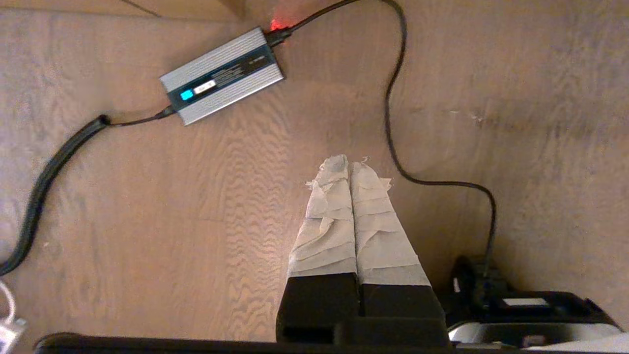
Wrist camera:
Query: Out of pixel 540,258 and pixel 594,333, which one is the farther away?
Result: pixel 540,258
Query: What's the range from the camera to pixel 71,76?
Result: 65 centimeters
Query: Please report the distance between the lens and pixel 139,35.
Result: 63 centimeters
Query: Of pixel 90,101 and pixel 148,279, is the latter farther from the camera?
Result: yes
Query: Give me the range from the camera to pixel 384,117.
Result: 67 centimeters
